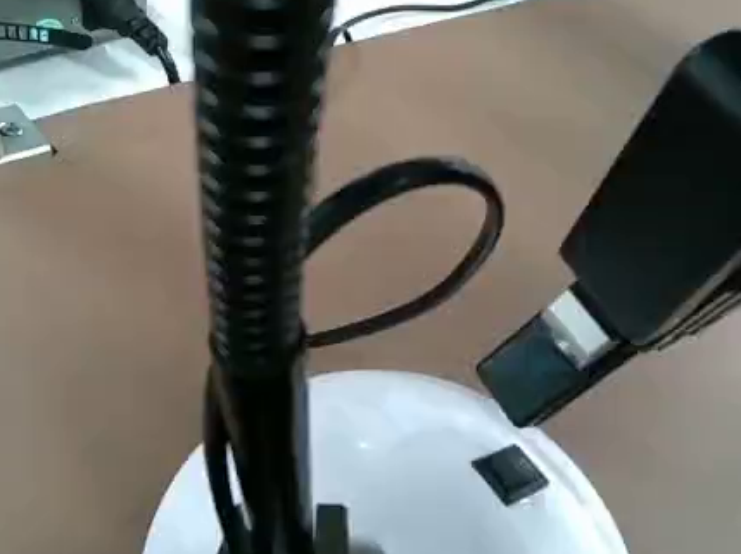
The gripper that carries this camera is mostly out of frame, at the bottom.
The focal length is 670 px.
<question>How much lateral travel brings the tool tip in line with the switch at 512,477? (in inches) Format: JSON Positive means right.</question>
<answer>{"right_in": 2.5}</answer>
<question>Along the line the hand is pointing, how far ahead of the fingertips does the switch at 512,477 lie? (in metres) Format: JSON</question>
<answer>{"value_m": 0.050}</answer>
